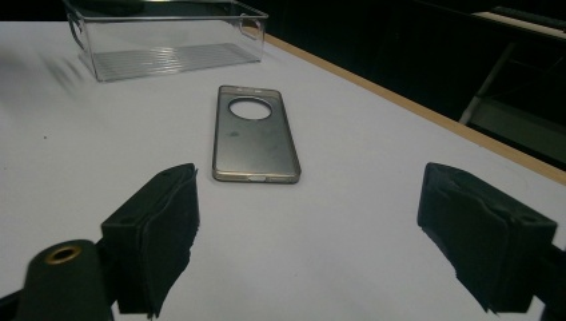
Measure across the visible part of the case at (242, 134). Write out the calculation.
Actual size ≈ 8.0 cm
Edges: (215, 133), (291, 136)
Size in the image = √((291 - 215)² + (136 - 133)²) = 76 px
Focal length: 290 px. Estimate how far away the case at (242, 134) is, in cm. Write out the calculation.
Distance = focal length · actual size / size in the image = 290 · 8.0 / 76 = 30.5 cm
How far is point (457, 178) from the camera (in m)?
0.083
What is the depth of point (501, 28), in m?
0.891
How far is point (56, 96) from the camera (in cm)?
30.9
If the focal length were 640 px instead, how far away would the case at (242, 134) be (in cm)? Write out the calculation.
Distance = focal length · actual size / size in the image = 640 · 8.0 / 76 = 67.4 cm
